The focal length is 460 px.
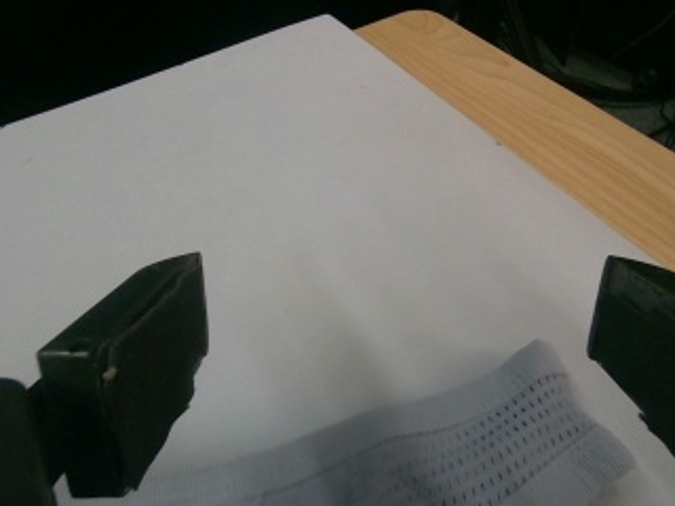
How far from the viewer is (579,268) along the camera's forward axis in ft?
0.669

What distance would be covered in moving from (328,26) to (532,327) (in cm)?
28.6

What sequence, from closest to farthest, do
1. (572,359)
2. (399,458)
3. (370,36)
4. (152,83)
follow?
1. (399,458)
2. (572,359)
3. (152,83)
4. (370,36)

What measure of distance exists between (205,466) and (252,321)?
6.0 centimetres

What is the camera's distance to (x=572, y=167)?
0.271 meters

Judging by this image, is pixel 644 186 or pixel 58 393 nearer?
pixel 58 393

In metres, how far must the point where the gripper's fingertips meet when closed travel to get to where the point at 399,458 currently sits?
0.058

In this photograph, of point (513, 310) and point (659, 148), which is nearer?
point (513, 310)

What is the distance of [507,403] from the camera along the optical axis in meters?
0.146

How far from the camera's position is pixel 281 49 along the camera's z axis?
0.343m

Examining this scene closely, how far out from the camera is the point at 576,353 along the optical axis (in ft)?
0.588

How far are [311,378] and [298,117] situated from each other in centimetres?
17.5

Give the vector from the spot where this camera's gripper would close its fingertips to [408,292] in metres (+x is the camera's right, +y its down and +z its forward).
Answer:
(0.019, 0.011, 0.092)

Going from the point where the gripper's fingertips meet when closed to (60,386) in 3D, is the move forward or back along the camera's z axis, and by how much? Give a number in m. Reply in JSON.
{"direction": "back", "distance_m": 0.051}

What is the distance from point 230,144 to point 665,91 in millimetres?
1446

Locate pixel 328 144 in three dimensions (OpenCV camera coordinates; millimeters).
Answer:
(-5, -64, 273)

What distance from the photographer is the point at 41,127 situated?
0.305 m

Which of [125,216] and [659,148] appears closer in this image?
[125,216]

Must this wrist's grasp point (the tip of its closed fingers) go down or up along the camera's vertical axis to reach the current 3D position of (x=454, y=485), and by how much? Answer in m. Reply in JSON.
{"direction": "down", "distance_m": 0.059}

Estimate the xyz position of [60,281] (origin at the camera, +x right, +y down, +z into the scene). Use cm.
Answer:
(-13.4, 1.4, 22.5)

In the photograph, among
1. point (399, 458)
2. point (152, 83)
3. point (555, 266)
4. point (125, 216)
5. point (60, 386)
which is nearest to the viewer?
point (60, 386)

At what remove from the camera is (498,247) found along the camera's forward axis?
8.47 inches

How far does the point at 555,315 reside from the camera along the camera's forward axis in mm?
191

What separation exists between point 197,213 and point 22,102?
294 mm

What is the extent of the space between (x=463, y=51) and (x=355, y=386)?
11.53 inches

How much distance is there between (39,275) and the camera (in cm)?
22.8

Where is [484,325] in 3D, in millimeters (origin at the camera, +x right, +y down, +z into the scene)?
(62, 31, 191)
